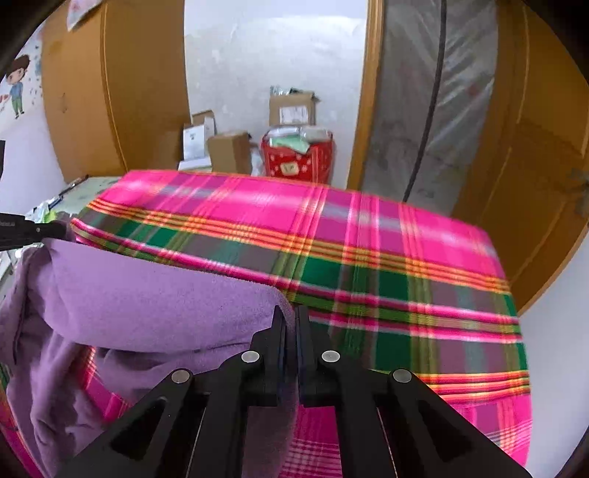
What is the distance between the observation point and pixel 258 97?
0.957 metres

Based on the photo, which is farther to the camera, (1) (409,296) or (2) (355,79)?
(2) (355,79)

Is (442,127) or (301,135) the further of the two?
(442,127)

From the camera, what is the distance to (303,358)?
0.256 feet

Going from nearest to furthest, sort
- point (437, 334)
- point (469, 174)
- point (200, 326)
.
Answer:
point (200, 326) → point (437, 334) → point (469, 174)

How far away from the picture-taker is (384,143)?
1228 mm

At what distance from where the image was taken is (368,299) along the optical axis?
206mm

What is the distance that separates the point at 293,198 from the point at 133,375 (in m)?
0.289

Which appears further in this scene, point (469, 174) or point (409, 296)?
point (469, 174)

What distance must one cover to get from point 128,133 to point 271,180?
86.3 centimetres

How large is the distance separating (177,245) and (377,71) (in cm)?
109.2

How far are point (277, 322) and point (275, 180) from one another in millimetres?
301

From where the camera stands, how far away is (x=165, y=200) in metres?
0.326

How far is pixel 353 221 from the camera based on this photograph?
289 mm

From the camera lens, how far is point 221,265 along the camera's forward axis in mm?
233

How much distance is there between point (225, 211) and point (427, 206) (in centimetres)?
159.0

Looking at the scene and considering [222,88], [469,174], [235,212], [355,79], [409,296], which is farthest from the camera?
[469,174]

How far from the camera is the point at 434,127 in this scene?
104.6 cm

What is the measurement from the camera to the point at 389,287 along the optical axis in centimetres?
21.6

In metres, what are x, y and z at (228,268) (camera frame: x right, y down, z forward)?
(-0.067, 0.016, 0.230)

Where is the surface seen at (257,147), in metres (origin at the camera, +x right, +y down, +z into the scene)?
(-0.191, -0.570, 1.133)

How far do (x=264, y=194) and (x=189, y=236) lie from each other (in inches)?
4.98

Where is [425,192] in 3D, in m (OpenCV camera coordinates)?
(0.930, -0.420, 1.374)
